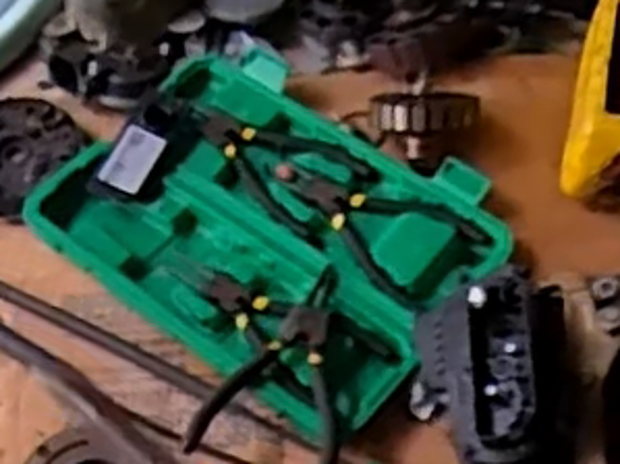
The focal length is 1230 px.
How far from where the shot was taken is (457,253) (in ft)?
2.912

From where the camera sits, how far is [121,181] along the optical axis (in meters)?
0.903

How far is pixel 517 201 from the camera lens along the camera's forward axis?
93.1 cm

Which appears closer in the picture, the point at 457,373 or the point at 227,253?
the point at 457,373

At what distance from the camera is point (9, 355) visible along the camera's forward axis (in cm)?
83.0

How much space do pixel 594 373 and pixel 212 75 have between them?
15.47 inches

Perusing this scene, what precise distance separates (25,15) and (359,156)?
0.322m

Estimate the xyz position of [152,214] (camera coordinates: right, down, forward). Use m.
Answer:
(-0.116, -0.013, 0.903)

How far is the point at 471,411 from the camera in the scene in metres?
0.767

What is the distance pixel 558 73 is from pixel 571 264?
0.171 meters

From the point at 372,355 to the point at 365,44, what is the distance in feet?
0.918

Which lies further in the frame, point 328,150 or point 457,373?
point 328,150

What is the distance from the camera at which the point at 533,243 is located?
35.80 inches

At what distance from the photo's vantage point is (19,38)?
3.418ft

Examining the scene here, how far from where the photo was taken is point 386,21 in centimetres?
97.7

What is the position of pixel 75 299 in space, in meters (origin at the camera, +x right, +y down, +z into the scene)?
(-0.170, 0.049, 0.884)

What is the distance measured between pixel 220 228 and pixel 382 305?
0.440 ft

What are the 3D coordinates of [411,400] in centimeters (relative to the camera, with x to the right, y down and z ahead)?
(6.7, 11.1, 81.0)

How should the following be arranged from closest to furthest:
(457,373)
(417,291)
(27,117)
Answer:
(457,373)
(417,291)
(27,117)

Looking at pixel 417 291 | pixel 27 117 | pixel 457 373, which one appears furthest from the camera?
pixel 27 117

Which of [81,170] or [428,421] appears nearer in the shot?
[428,421]

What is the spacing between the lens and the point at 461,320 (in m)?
0.794

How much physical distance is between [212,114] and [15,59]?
19.8 cm
